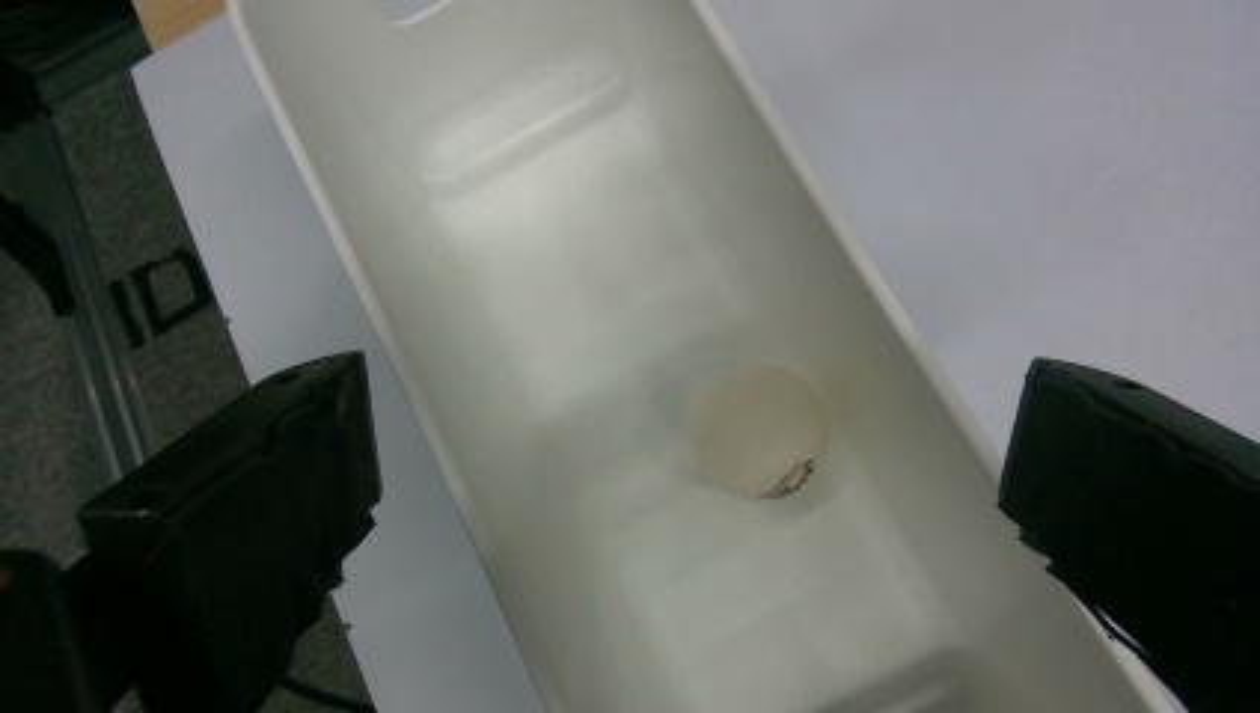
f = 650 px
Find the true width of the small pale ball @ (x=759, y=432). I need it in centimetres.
About 4.3 cm
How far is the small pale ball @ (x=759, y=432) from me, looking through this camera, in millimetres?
About 208 mm
